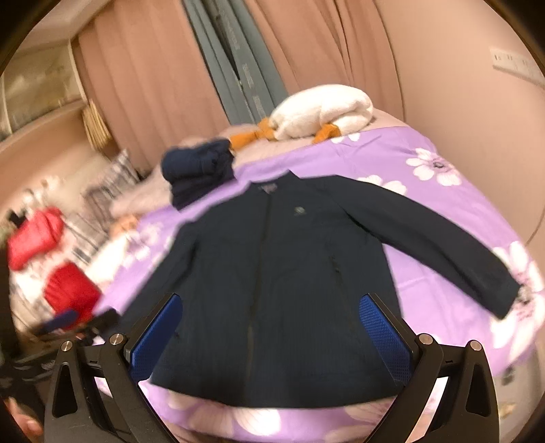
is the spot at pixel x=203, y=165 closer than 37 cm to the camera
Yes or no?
No
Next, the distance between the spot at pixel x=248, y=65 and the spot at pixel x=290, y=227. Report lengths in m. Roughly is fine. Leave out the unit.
1.22
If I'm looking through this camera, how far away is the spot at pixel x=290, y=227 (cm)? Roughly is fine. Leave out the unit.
48
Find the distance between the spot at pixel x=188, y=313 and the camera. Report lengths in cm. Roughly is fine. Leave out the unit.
39
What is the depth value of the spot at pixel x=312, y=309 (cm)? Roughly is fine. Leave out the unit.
32
